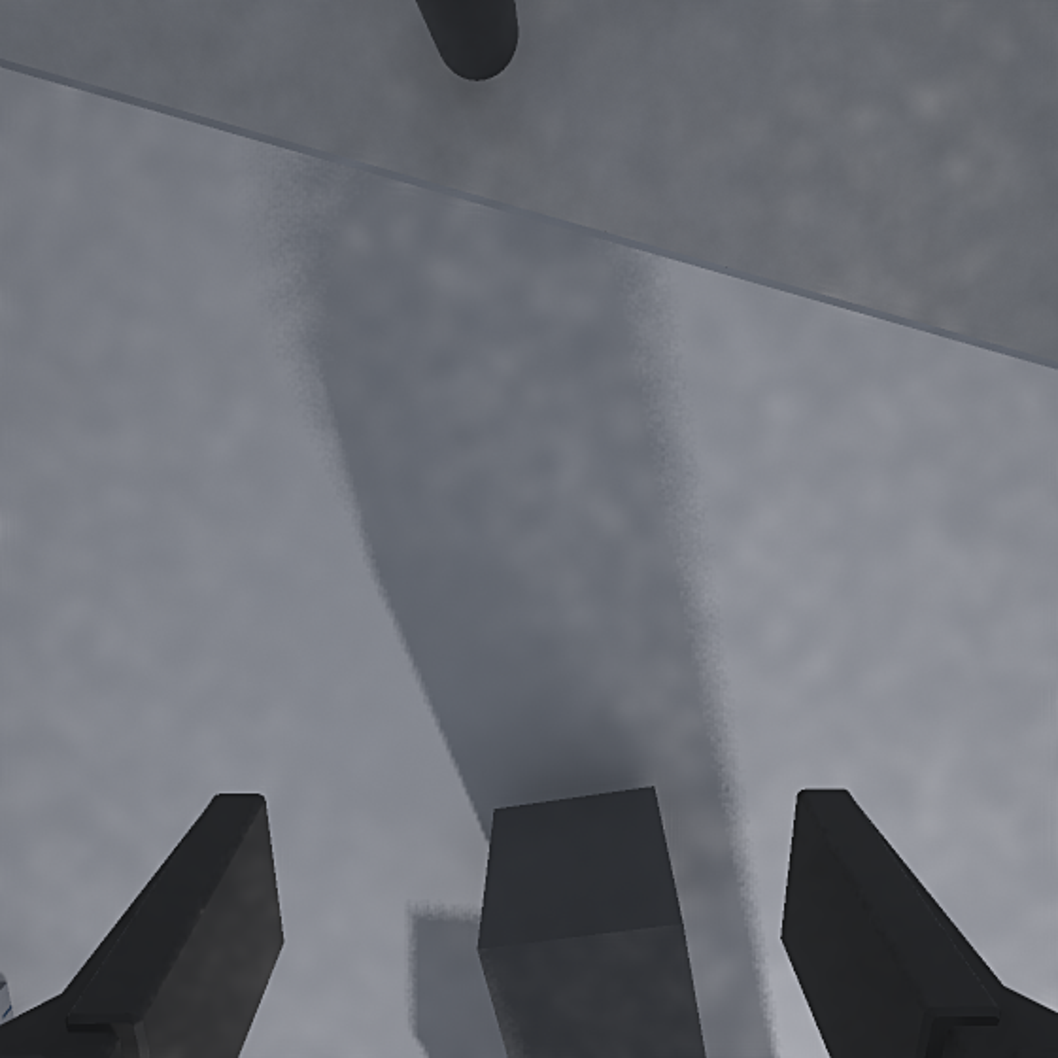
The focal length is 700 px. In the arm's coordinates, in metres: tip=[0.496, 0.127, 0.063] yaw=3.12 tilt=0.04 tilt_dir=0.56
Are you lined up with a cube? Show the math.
Cube: pixel (586, 932)
Where the gripper would land: (543, 571)
Error right in the picture ≈ 0.011 m
Error up in the picture ≈ -0.073 m
Picture right, in the arm's axes = (cos(yaw), sin(yaw)) = (cos(3.12), sin(3.12)) = (-1.000, 0.022)
Picture up, in the arm's axes = (-sin(yaw), cos(yaw)) = (-0.022, -1.000)
Move = error right · picture right + error up · picture up = 0.011 · (-1.000, 0.022) + (-0.073) · (-0.022, -1.000) = (-0.009, 0.073) m
Goal = tip + move = (0.496, 0.127) + (-0.009, 0.073) = (0.487, 0.200) m
Length of the move = √((-0.009)² + 0.073²) = 0.074 m
Lined up (within 0.02 m)? 0.074 ≥ 0.02, so no
